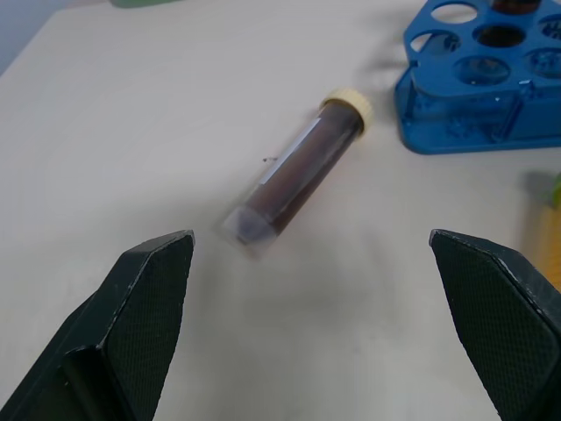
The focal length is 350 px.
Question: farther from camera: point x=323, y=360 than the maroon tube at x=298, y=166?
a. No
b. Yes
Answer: a.

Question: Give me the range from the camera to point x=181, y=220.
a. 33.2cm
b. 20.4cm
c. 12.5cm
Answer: b.

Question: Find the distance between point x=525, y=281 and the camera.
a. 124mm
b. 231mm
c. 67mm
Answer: c.

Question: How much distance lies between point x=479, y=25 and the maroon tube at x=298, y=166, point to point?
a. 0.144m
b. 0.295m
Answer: a.

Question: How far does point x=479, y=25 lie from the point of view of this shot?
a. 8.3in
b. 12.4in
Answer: a.

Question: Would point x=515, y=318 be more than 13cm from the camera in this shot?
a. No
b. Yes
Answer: a.

